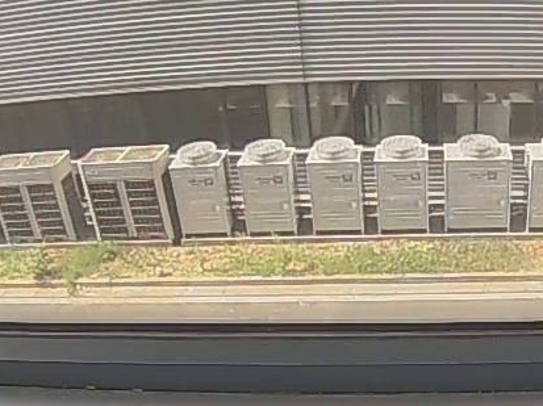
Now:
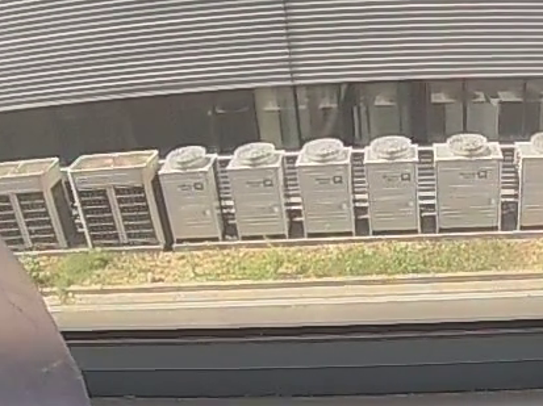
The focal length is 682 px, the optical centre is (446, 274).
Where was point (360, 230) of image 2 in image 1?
[369, 229]
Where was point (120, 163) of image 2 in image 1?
[131, 157]
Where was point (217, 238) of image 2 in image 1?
[226, 233]
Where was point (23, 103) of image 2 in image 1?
[35, 95]
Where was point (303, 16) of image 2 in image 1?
[316, 13]
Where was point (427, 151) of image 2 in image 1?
[438, 151]
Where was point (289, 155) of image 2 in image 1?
[300, 152]
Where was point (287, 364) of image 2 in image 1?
[294, 361]
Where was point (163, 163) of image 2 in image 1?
[174, 158]
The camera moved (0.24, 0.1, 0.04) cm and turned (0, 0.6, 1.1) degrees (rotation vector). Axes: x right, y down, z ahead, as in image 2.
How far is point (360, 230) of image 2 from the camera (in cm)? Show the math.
Same point in image 1: (369, 229)
Lens distortion: small
Corrected for the turn = (369, 229) rotated by (0, -0.6, -1.1) degrees = (361, 231)
Shift in x = 361 - 360 = 1 px, too small to triangulate
Estimated depth ≈ 91.3 cm
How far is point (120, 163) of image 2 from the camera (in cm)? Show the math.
Same point in image 1: (131, 157)
Lens distortion: too large to triangulate
Estimated depth ≈ 84.9 cm
